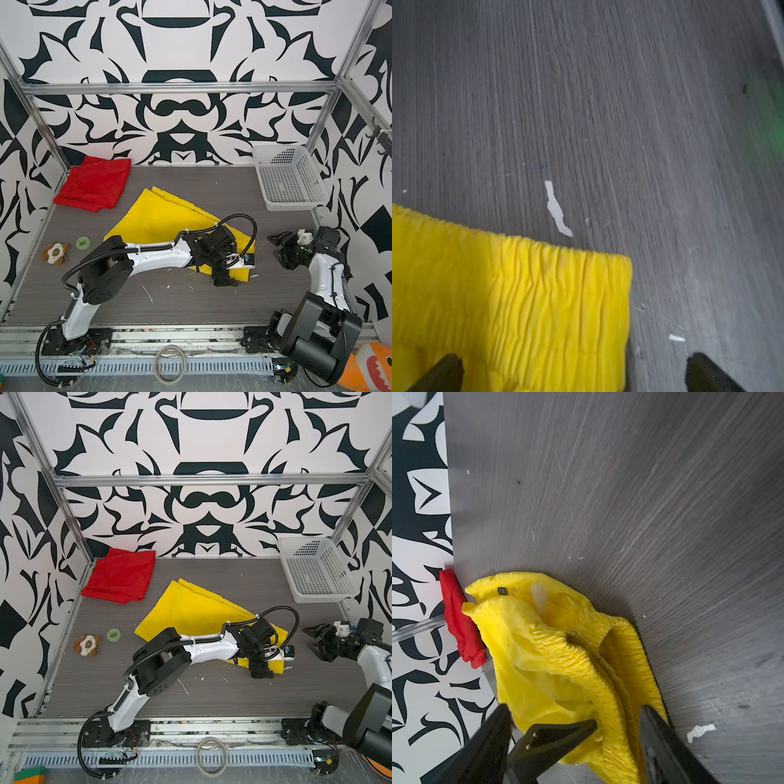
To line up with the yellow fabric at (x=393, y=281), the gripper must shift left.
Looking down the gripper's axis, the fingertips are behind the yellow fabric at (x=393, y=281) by 0.031 metres.
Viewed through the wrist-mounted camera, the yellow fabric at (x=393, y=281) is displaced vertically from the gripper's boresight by 0.015 metres up.
